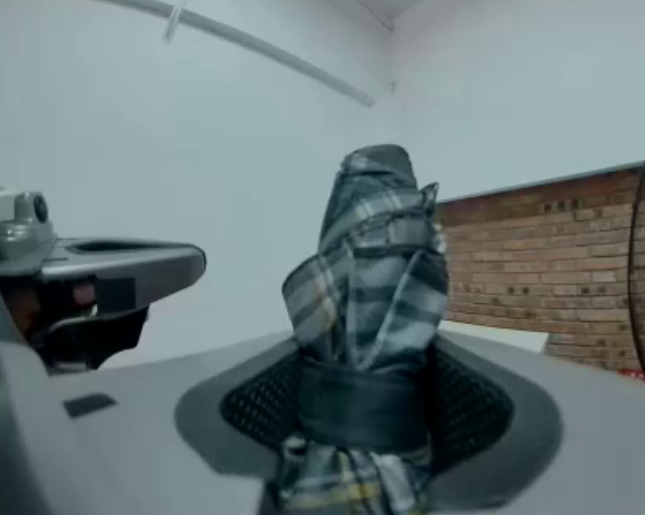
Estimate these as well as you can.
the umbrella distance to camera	8.5 centimeters
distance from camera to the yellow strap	yellow strap not found
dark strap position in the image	(360, 405)
